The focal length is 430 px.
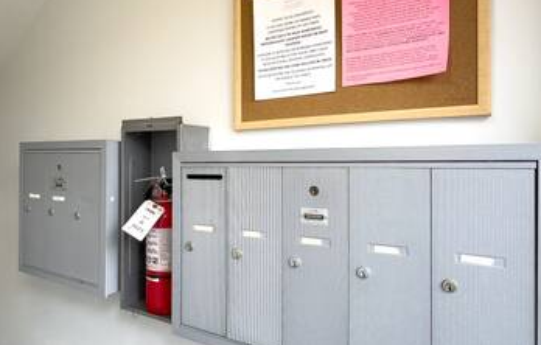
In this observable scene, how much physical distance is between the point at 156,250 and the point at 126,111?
487 millimetres

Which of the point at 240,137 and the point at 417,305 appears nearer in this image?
the point at 417,305

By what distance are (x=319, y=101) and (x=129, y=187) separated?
63 cm

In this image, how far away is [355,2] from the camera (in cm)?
101

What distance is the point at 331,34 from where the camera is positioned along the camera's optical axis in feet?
3.41

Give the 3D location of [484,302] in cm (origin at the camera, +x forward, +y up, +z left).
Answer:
(78, -21, -32)

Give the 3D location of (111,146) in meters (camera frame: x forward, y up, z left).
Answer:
(1.24, 0.08, 0.49)

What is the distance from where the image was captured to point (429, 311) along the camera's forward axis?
81 centimetres

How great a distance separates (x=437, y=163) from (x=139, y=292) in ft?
3.10

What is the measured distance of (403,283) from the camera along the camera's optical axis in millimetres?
833

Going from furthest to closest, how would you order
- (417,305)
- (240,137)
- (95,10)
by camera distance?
1. (95,10)
2. (240,137)
3. (417,305)

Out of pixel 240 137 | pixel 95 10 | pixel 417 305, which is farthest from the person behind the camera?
pixel 95 10

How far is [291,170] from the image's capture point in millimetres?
937

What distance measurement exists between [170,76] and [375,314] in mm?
860

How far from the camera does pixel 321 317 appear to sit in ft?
2.98

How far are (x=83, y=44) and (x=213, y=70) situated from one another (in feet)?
2.06

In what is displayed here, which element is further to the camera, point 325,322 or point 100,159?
point 100,159

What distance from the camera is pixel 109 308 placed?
1451mm

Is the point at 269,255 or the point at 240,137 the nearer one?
the point at 269,255

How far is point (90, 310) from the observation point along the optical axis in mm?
1501

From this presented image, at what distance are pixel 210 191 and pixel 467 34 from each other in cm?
61

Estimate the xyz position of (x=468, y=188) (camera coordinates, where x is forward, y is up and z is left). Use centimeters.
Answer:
(78, -3, -31)

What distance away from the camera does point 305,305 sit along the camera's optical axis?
0.93 m
